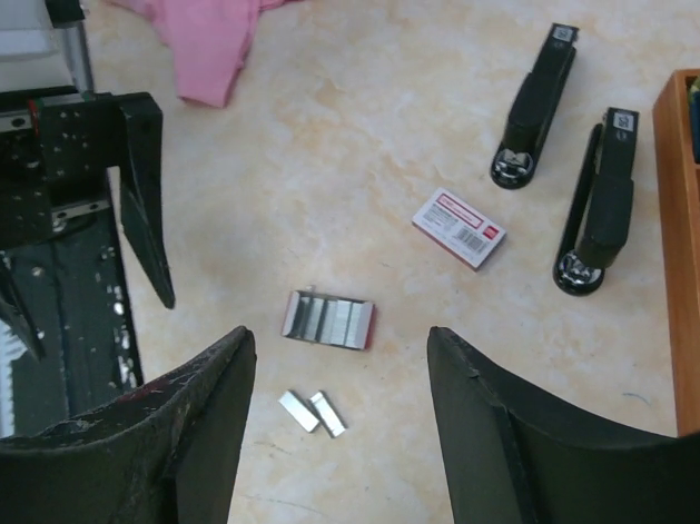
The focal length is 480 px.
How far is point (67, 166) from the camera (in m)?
0.265
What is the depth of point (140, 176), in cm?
27.5
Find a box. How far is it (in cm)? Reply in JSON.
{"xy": [452, 223], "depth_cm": 39.6}
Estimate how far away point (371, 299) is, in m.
0.400
